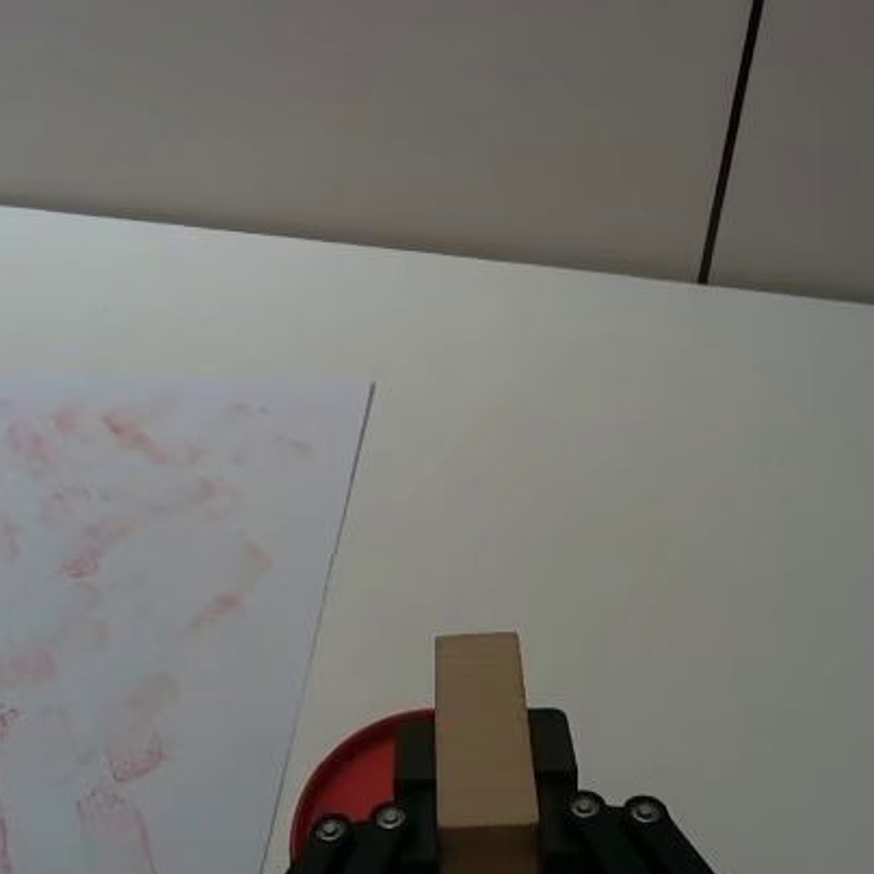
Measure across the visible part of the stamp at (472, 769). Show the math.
Actual span ≈ 1.7 cm
Edges: (435, 771), (532, 766)
Span in pixels = √((532 - 435)² + (771 - 766)²) = 97 px
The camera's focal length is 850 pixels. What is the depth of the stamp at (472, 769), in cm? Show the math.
Distance from the camera = focal length · actual span / span in pixels = 850 · 1.7 / 97 = 14.9 cm
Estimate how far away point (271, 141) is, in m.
0.426
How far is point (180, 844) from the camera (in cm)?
18.6
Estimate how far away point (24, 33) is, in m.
0.414
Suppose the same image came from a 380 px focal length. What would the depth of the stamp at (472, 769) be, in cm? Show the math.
Distance from the camera = focal length · actual span / span in pixels = 380 · 1.7 / 97 = 6.7 cm
